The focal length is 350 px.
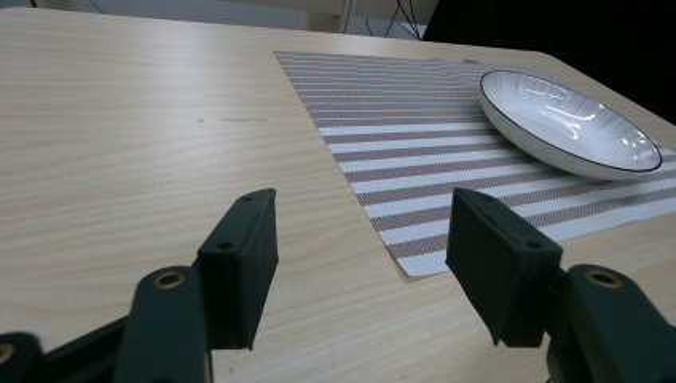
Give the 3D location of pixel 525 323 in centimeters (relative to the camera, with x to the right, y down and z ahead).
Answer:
(4.0, 2.8, 7.4)

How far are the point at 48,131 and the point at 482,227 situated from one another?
26.6 cm

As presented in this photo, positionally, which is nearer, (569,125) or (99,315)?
(99,315)

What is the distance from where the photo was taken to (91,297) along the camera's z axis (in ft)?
0.503

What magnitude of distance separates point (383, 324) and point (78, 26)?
390mm

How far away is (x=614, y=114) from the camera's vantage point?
1.275ft

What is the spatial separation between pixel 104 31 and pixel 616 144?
542 mm

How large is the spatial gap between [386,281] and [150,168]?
16.1 cm

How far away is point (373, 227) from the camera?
0.731ft

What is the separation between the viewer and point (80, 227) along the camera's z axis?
6.97 inches

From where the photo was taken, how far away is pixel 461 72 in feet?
1.546

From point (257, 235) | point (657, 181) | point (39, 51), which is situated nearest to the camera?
point (257, 235)

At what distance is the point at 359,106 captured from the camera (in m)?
0.336

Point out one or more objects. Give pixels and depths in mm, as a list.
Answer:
- striped placemat (399, 136): 312 mm

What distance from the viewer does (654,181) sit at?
0.361 meters

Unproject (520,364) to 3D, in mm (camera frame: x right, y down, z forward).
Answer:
(93, 89, 176)

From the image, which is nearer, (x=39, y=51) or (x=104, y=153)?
(x=104, y=153)

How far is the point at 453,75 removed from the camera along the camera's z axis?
0.452 metres
